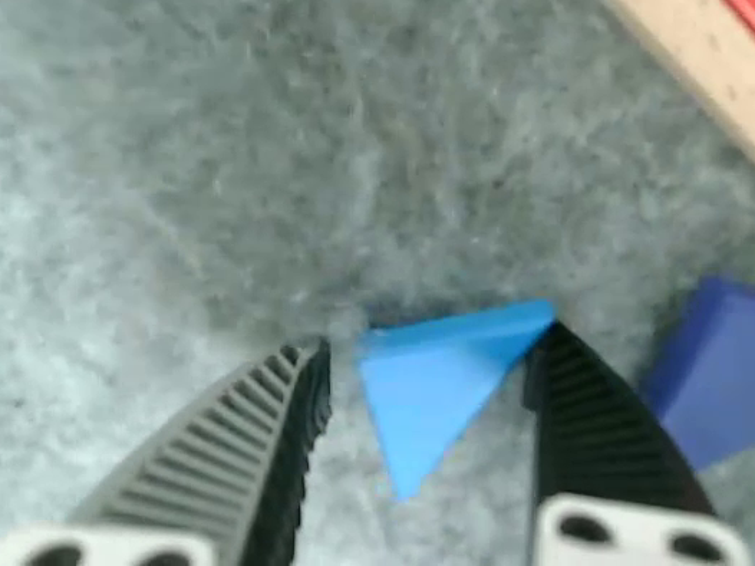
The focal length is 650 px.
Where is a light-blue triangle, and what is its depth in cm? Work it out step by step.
Location: (434, 394)
Endpoints: (382, 327), (482, 407)
Size in pixels = √((482 − 382)² + (407 − 327)²) = 128 px
Physical size ≈ 2.3 cm
Distance from the camera = focal length × physical size / size in pixels = 650 × 2.3 / 128 = 11.7 cm
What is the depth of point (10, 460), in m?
0.129
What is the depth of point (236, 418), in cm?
9.3
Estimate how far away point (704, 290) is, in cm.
11.4
